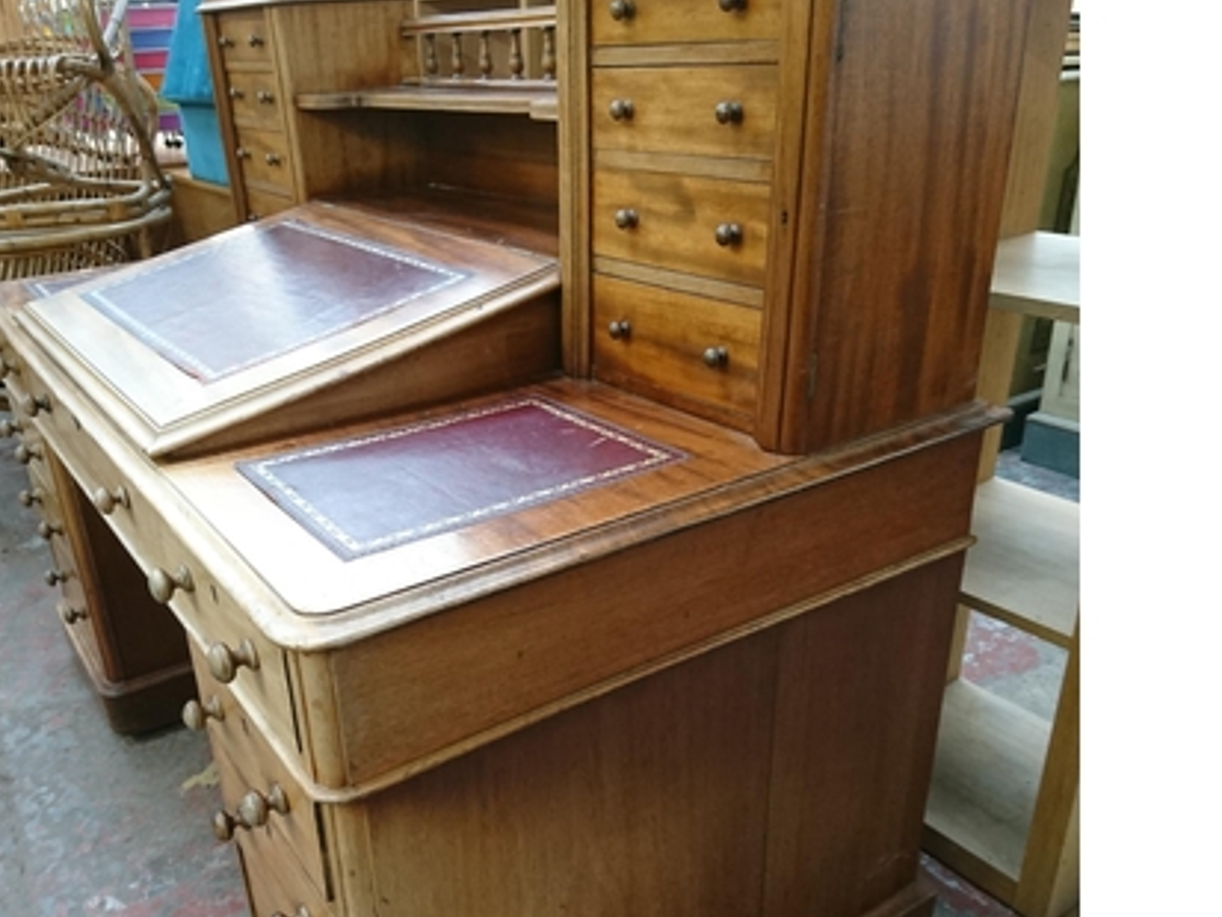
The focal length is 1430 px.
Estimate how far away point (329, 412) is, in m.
1.298
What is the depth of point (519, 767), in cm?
115.0
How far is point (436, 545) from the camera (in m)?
1.082
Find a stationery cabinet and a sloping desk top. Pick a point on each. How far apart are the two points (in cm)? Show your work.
Stationery cabinet: at (788, 155), depth ≈ 109.8 cm
Sloping desk top: at (282, 315), depth ≈ 145.9 cm
Difference across the image ≈ 45.2 cm
Depth difference = 145.9 − 109.8 = 36.1 cm
Straight-line distance = √(difference across the image² + depth difference²) = √(45.2² + 36.1²) = 57.8 cm
